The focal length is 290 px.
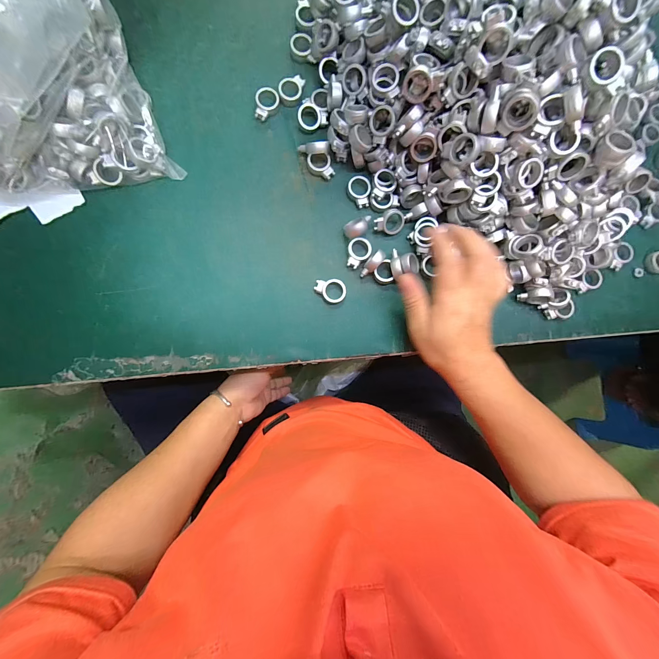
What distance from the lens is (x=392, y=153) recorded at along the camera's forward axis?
30.9cm

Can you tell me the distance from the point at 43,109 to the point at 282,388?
393mm

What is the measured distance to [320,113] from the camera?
325 mm

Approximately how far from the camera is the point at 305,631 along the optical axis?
0.450ft

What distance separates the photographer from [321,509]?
0.196 m

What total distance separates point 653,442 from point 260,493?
1230 mm

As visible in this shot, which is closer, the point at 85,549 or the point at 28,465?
the point at 85,549

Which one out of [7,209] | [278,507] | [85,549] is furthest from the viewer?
[7,209]

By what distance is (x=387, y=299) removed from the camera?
0.333 m

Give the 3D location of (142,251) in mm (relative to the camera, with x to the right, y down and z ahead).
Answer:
(-200, -83, 312)

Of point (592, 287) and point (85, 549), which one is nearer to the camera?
point (85, 549)

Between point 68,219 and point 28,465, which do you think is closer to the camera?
point 68,219

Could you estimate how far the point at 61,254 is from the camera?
11.74 inches

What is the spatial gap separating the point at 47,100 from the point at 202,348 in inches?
9.77

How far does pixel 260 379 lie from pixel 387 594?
267 mm

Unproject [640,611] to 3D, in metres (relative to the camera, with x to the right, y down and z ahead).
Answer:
(0.147, 0.133, 0.138)

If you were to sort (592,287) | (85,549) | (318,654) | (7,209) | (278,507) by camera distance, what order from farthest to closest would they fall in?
(592,287)
(7,209)
(85,549)
(278,507)
(318,654)

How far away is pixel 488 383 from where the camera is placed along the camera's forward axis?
10.80 inches

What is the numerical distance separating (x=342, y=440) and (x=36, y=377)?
1.025 feet

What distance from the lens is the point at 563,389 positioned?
42.37 inches

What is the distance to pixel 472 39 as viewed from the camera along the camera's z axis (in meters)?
0.247

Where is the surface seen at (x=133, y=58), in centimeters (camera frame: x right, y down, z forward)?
(-20.8, -28.7, 31.0)

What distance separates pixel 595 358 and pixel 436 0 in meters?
1.109
